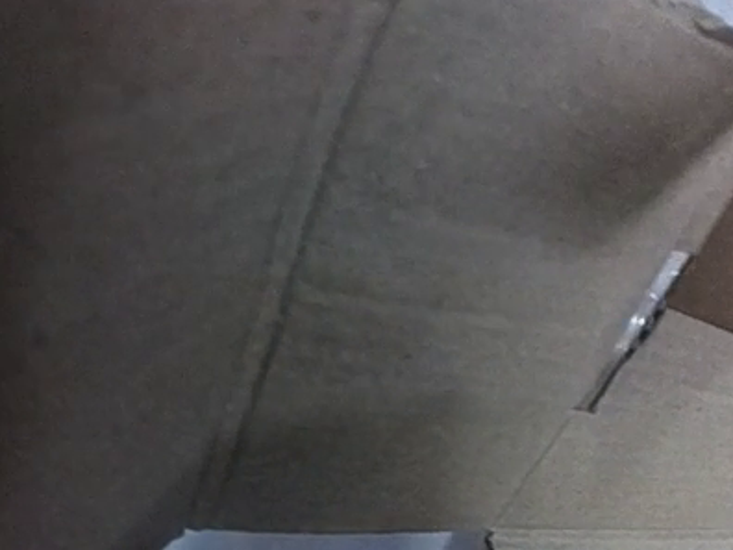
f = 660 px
The spot at pixel [239, 543] lies at roughly 14 cm from the camera.
Weighing the spot at pixel [517, 530] against the spot at pixel [732, 23] for camera distance, the nearer is the spot at pixel [517, 530].
The estimated depth of the spot at pixel [247, 547] from the camera is 14 cm.
